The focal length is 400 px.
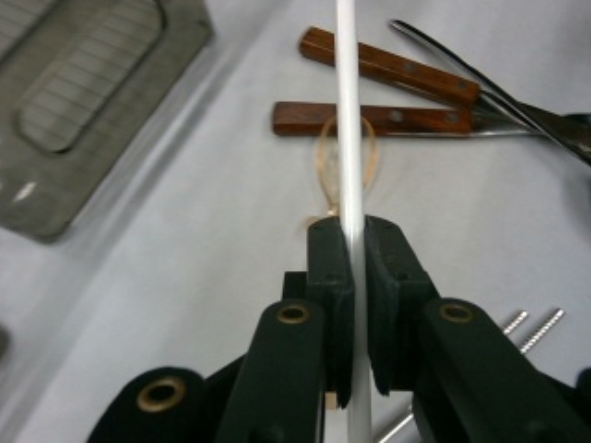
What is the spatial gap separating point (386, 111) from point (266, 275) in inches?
3.85

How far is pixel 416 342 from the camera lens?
7.5 centimetres

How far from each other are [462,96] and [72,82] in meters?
0.173

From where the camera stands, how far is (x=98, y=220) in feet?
0.652

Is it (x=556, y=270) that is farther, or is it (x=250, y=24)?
(x=250, y=24)

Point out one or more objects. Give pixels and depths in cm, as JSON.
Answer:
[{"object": "chopstick", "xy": [349, 120], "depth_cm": 10.1}]

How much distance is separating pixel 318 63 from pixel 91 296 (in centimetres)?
16.5

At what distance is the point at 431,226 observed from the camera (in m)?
0.183

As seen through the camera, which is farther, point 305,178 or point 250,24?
point 250,24

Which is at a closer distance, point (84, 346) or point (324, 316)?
point (324, 316)

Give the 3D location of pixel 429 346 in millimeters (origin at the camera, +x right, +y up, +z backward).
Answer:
(22, -21, -65)

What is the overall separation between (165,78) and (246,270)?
111 millimetres

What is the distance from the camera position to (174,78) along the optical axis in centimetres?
21.9

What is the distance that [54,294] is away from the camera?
187 millimetres

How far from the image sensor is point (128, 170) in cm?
20.7

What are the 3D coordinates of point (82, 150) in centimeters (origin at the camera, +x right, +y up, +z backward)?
(-9.5, 3.2, -18.3)

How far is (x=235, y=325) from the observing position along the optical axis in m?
0.175

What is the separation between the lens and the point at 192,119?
21.5cm
